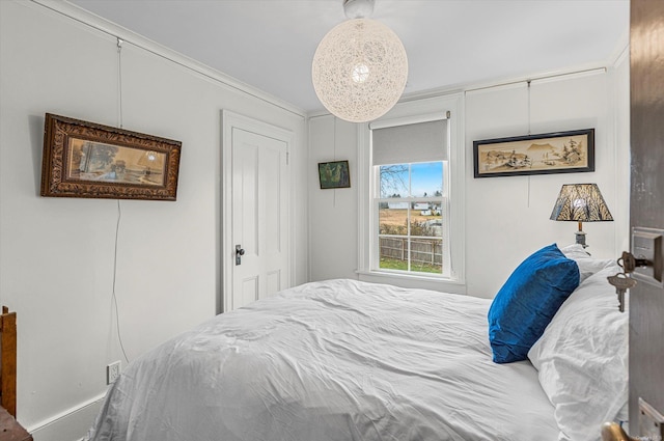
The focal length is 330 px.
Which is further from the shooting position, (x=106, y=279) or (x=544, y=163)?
(x=544, y=163)

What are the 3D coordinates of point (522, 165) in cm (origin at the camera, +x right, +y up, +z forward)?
(167, 48, 289)

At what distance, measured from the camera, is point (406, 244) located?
354 centimetres

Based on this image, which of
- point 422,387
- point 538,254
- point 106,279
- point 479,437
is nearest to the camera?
point 479,437

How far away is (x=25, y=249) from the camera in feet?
5.77

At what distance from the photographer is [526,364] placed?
1188 mm

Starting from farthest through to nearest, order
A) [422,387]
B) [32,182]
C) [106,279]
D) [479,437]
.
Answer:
[106,279] → [32,182] → [422,387] → [479,437]

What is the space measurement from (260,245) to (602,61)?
333cm

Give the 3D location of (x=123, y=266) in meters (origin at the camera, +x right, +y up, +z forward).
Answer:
(-1.39, -0.31, 2.21)

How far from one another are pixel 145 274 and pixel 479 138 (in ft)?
9.97

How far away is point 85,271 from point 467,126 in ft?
10.6

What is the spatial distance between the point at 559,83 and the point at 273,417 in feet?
10.7

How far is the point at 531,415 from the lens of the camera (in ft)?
3.01

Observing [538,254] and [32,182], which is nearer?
[538,254]

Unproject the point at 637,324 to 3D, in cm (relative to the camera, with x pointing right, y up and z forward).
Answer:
(44, -15, 47)

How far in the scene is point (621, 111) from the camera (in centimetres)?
243

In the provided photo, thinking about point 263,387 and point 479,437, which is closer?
point 479,437

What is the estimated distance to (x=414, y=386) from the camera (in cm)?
107

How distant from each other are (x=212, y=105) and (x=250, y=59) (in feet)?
1.75

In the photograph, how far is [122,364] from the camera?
7.24 ft

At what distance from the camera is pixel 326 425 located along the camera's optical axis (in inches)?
39.8

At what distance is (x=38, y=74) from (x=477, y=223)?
336cm

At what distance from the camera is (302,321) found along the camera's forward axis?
5.47ft
